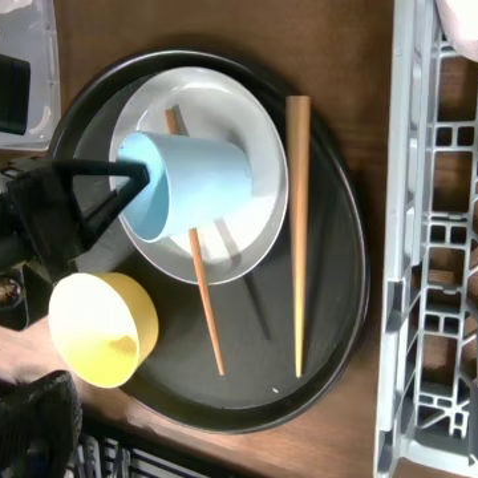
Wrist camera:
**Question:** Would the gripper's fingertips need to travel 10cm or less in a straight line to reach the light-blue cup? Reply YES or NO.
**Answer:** NO.

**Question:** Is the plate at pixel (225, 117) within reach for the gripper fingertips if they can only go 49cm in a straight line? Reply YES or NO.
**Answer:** YES.

